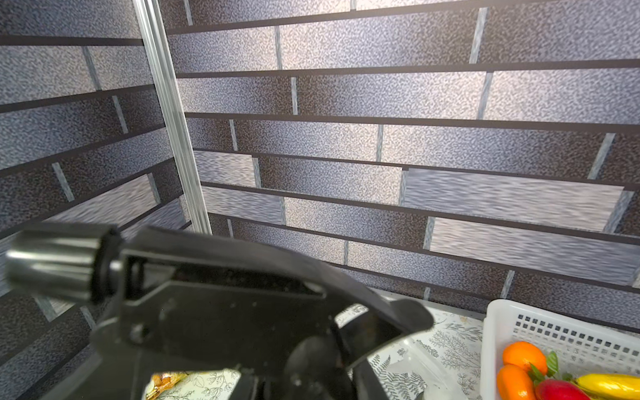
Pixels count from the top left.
Along the camera's viewing axis, pixel (176, 76) is 67.4 centimetres out.
The distance from the camera to pixel (530, 32) is 45.7 centimetres.
Relative to the camera, pixel (216, 18) is deeper than pixel (476, 57) by 10.2 centimetres.
Relative to pixel (2, 122), pixel (171, 212) is further back by 33.0 centimetres.
